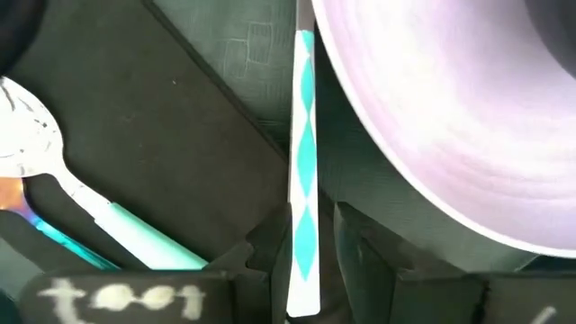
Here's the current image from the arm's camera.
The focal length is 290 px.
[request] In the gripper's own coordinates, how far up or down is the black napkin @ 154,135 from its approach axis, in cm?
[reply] 2.4cm up relative to the gripper axis.
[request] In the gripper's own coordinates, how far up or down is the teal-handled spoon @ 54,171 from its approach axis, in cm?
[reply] 0.9cm up relative to the gripper axis.
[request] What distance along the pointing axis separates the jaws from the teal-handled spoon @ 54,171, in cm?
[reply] 2.2cm forward.
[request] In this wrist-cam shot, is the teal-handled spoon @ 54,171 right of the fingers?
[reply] No
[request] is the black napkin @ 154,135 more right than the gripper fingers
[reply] No
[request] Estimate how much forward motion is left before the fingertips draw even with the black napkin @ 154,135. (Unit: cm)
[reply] That'd be 2.9cm.
